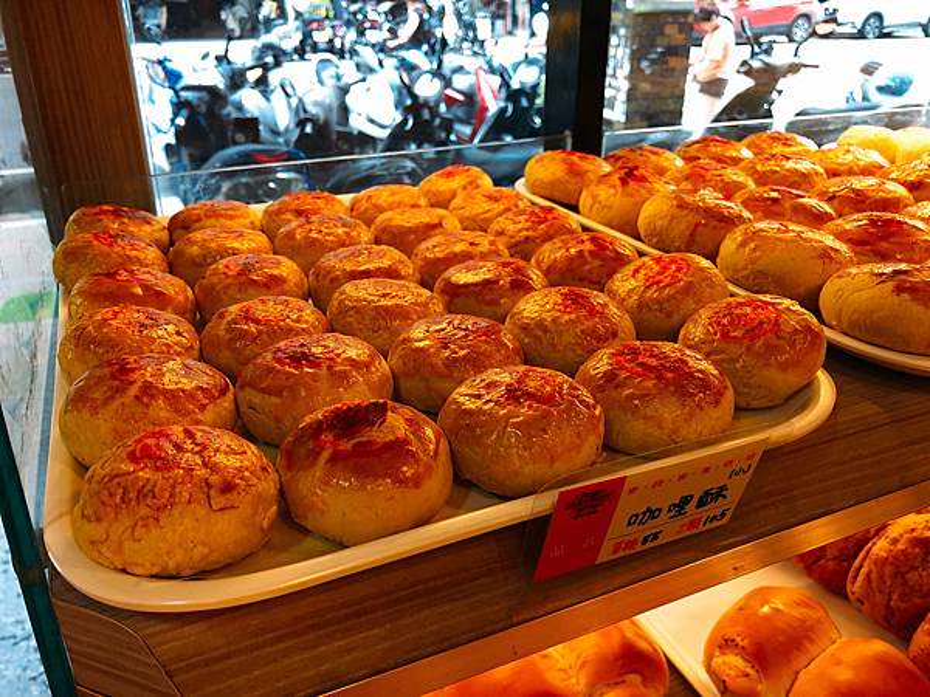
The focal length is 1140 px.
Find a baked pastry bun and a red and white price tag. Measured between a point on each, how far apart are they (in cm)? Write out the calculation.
Baked pastry bun: at (177, 502), depth ≈ 37.5 cm
Red and white price tag: at (645, 508), depth ≈ 39.4 cm
Gap across the image ≈ 15.7 cm
Depth gap = 39.4 - 37.5 = 1.9 cm
Total distance = √(gap across the image² + depth gap²) = √(15.7² + 1.9²) = 15.8 cm
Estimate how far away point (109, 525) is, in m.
0.371
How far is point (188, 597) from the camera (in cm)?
36.2
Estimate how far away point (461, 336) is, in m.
0.483
